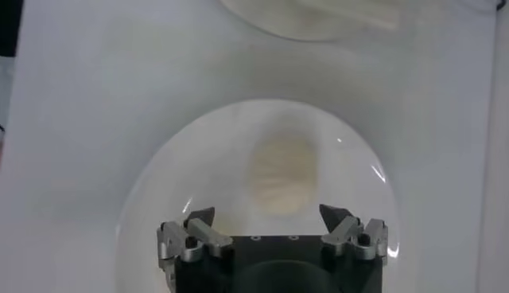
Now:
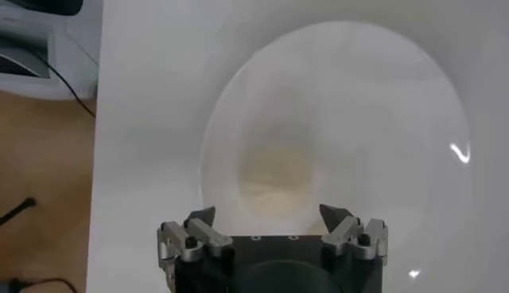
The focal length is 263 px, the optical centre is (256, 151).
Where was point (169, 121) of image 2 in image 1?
[87, 197]
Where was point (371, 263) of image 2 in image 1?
on the gripper
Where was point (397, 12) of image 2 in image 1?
[324, 85]
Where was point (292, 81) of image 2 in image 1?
[220, 154]
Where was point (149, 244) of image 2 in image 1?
out of view
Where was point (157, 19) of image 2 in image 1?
[77, 91]
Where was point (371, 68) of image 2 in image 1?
[299, 140]
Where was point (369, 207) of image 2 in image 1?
hidden
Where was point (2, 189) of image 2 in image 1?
out of view
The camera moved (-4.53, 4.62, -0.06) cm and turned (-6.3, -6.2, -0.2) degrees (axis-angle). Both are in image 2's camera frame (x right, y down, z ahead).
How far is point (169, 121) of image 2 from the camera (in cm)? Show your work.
Match in image 1: (87, 197)
Lens distortion: small
Without the rotation = (87, 197) rotated by (6.3, 6.2, 0.2) degrees = (126, 165)
Parallax in y = 165 - 121 = 44 px
Pixels from centre = 165 - 151 = 14 px
Depth = (focal length × move down - pixels from centre × move ahead) / parallax = (263 × 4.62 - 14 × (-0.06)) / 44 = (1215.06 - (-0.84)) / 44 = 1215.9 / 44 = 27.6 cm
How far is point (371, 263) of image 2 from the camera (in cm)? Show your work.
Match in image 1: it moves with the camera, so can't triangulate
Depth by eye ≈ 14.4 cm
